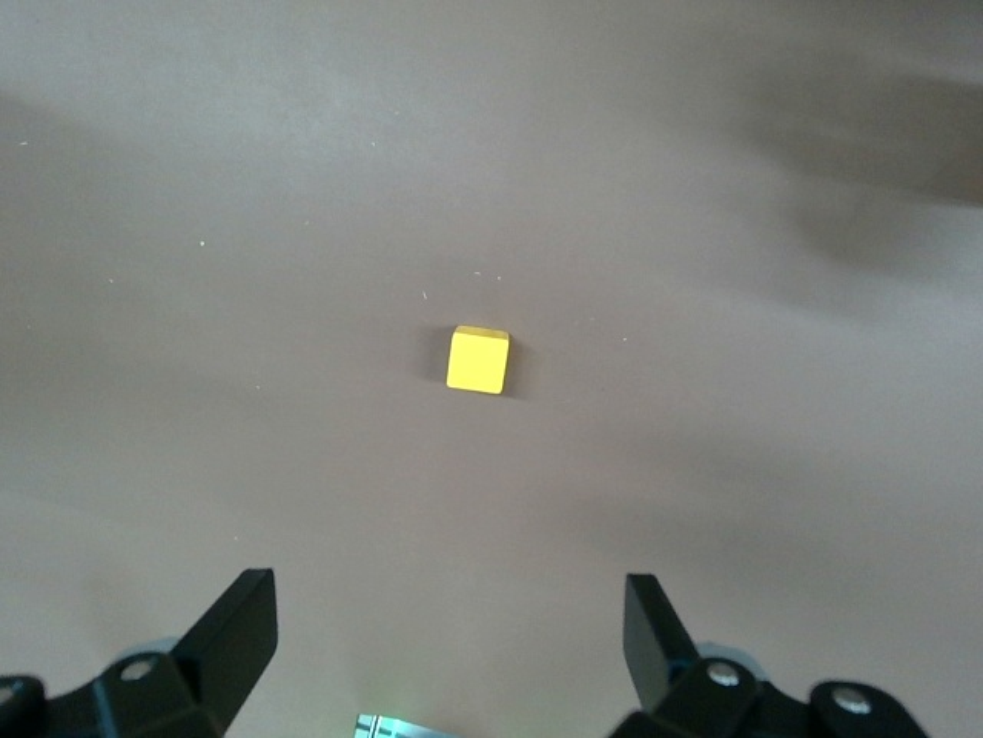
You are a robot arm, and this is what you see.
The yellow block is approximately 0.05 m in width.
